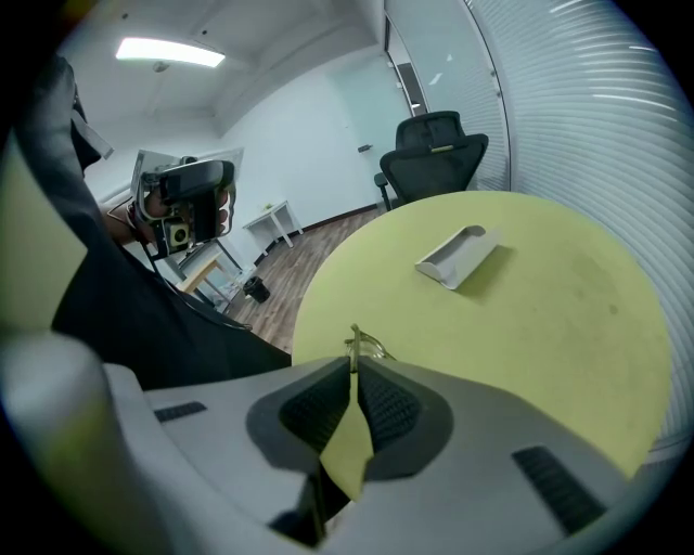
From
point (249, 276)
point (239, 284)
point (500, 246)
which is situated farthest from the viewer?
point (249, 276)

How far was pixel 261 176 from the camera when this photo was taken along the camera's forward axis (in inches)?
92.43

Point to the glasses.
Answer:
(363, 345)

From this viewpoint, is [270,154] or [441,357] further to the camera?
[270,154]

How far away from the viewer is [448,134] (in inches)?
18.48

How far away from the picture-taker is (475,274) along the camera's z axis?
23.8 centimetres

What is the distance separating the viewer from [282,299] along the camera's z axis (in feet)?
5.381

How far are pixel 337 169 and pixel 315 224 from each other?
1.047 metres

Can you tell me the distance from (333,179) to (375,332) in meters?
2.616

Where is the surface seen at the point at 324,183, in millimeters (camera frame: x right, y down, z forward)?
(-432, -1440, 2372)

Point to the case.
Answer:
(459, 255)

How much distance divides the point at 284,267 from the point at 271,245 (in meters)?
1.169

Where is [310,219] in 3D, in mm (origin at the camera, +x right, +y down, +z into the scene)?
(-742, -989, 2797)

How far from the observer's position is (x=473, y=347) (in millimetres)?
166

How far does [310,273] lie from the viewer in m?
1.826

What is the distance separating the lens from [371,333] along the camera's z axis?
0.781 ft

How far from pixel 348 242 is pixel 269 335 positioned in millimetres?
1274

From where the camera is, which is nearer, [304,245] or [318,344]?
[318,344]

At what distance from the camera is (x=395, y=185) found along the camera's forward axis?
738 millimetres
